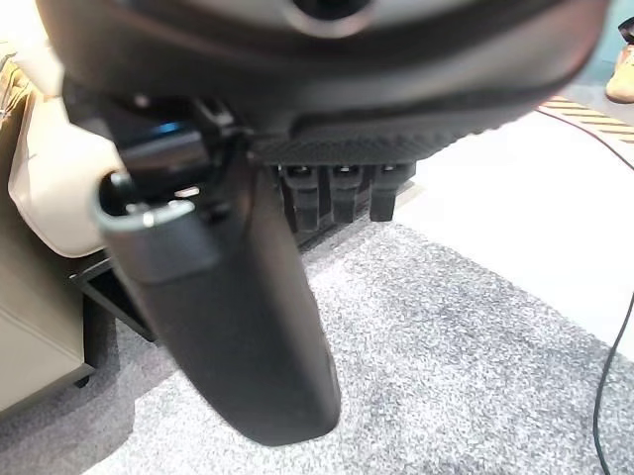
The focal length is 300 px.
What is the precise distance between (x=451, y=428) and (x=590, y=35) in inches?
17.05

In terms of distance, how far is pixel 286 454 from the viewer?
381 millimetres

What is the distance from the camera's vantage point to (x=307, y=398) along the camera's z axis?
9.2 cm

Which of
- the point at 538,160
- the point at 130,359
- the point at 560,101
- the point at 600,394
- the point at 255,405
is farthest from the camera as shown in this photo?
the point at 560,101

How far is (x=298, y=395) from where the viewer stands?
89 mm

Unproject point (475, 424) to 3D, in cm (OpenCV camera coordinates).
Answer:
(19.9, 21.9, 37.0)

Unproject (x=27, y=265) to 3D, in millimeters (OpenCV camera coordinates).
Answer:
(-402, 26, 420)

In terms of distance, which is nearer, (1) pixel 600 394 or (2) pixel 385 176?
(2) pixel 385 176

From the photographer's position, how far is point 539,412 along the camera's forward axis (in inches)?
14.38

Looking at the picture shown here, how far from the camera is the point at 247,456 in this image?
38.9 centimetres

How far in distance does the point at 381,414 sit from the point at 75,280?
17.31 inches

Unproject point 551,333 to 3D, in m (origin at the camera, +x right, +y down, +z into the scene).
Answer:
(0.335, 0.122, 0.422)

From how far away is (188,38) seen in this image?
4.4 centimetres

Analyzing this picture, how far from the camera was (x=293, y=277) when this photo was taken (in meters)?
0.081

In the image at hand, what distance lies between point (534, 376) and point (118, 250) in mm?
496

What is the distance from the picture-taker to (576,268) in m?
0.482

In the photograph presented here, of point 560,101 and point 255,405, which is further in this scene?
point 560,101

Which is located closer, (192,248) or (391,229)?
(192,248)

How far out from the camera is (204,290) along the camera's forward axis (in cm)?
6.5

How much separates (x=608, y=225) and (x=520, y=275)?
0.205 meters

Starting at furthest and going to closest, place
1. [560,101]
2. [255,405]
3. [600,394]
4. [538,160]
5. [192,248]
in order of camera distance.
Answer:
[560,101]
[538,160]
[600,394]
[255,405]
[192,248]

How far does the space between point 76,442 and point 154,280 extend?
0.577 m
